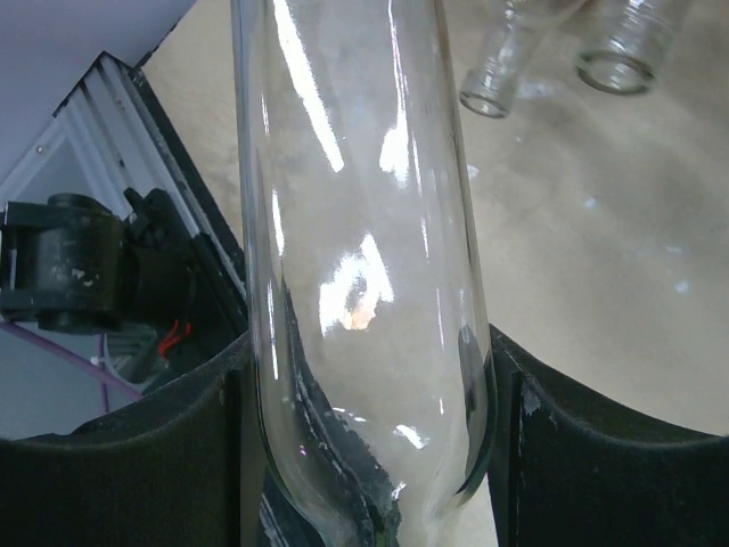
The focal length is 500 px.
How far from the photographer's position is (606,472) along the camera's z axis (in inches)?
2.19

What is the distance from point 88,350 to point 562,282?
44.0 centimetres

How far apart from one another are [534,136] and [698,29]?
0.109m

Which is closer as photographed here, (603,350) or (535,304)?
(603,350)

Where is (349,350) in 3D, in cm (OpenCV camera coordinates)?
(-0.3, 1.6, 10.6)

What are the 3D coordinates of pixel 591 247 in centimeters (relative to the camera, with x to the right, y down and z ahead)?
(13.9, -1.6, 29.6)

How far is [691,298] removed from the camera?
26.8cm

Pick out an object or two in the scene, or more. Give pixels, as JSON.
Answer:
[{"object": "clear glass wine bottle", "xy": [358, 205]}]

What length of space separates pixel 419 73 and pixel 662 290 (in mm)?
228

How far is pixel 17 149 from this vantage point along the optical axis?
1.921 ft

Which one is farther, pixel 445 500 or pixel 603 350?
pixel 603 350

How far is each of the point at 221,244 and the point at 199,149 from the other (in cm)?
9.9

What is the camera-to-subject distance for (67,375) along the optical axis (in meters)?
0.497

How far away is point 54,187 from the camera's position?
0.557 metres

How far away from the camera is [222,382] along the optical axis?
97 mm

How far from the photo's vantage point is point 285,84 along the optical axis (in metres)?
0.118

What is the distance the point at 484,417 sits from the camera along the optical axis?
0.109 meters

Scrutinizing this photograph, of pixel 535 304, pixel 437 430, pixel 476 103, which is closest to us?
pixel 437 430
